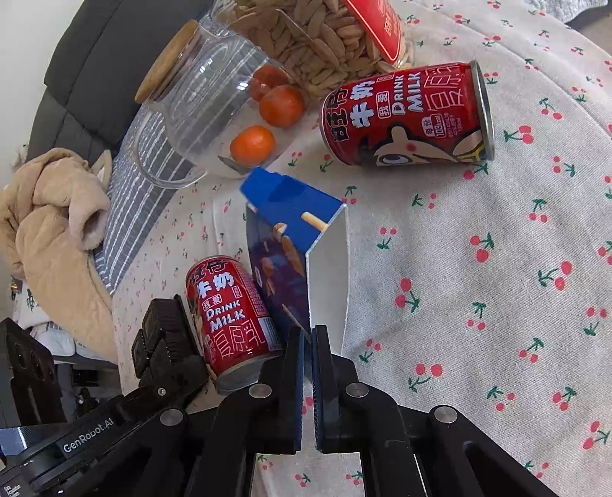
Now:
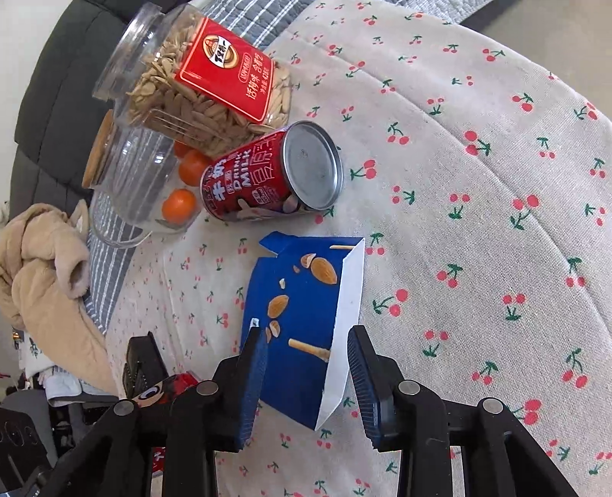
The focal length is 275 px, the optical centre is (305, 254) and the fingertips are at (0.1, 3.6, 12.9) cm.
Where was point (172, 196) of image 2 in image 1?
[248, 131]
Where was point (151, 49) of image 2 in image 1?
out of view
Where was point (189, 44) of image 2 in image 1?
out of view
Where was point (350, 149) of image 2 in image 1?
[501, 111]
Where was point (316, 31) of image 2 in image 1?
[435, 0]
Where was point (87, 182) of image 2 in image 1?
[145, 94]
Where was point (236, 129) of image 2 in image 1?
[362, 63]
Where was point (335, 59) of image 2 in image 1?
[464, 27]
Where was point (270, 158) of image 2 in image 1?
[458, 83]
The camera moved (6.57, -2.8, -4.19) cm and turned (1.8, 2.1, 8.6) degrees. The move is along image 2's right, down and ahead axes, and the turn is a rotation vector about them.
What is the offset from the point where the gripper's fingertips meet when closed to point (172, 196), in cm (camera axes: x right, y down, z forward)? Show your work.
In image 1: (248, 131)
Lens distortion: too large to triangulate
Depth ~ 25.1 cm
Right of the camera ~ -13.5 cm
Down from the camera ~ -5.9 cm
From the fingertips = (right, down, depth) - fingertips = (-13.5, -5.9, 25.1) - (0.1, 3.6, 12.9) = (-13.6, -9.5, 12.2) cm
Is that point where the fingertips would close? no
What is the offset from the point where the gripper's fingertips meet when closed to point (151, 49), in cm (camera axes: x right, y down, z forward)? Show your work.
In image 1: out of view, so can't triangulate
Depth ~ 11.9 cm
Right of the camera ~ -9.9 cm
Down from the camera ~ -13.2 cm
From the fingertips = (right, down, depth) - fingertips = (-9.9, -13.2, 11.9) - (0.1, 3.6, 12.9) = (-10.0, -16.8, -1.0) cm
Is that point where the fingertips would close? no
